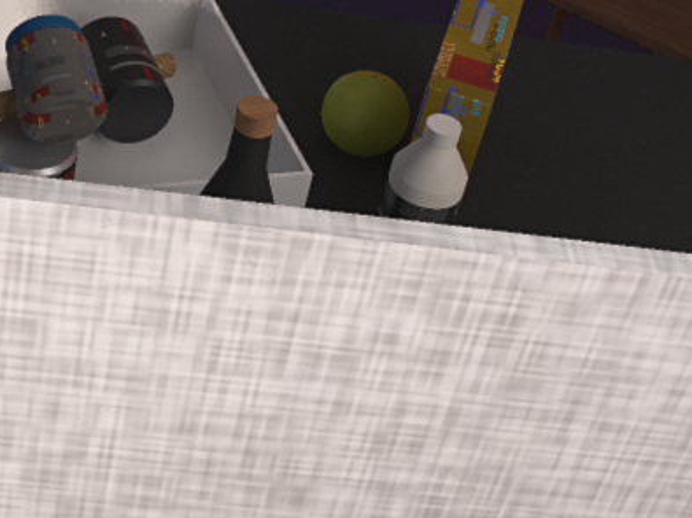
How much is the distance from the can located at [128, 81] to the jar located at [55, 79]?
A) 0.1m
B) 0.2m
A
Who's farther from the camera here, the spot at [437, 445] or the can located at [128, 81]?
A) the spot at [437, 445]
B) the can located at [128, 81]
B
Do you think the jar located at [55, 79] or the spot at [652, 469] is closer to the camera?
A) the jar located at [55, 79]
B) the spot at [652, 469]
B
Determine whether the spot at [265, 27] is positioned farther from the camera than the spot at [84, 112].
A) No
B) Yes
B
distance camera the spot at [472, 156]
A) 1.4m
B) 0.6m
A
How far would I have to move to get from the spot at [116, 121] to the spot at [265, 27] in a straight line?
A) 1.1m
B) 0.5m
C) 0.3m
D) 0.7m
C
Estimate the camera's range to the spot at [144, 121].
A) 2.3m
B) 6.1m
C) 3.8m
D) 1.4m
D
